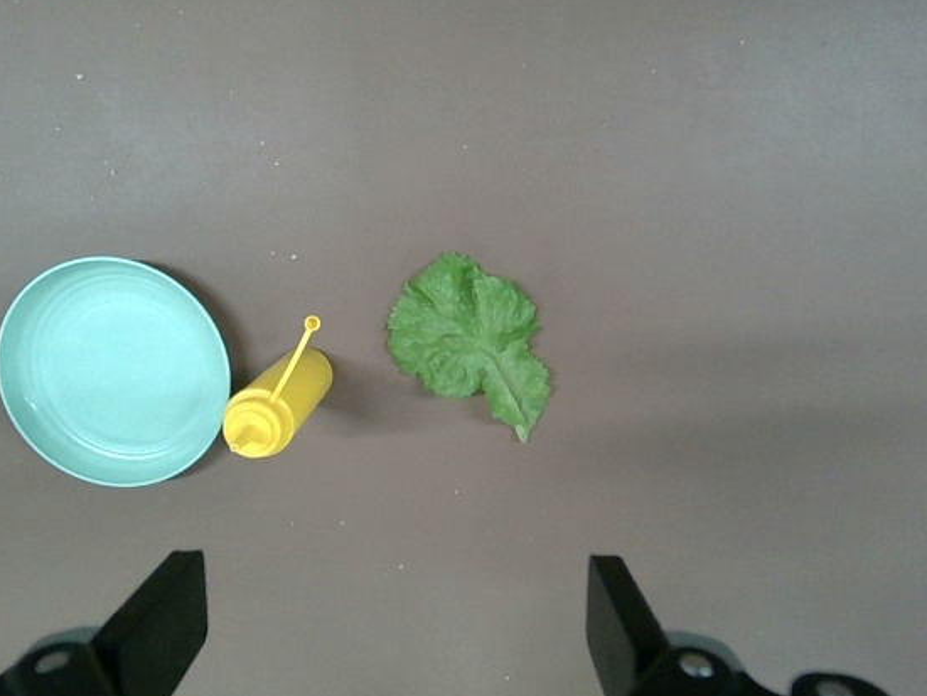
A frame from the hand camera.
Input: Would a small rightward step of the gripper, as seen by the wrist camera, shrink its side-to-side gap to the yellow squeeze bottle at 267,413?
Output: No
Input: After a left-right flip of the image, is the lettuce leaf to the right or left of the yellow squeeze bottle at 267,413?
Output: Left
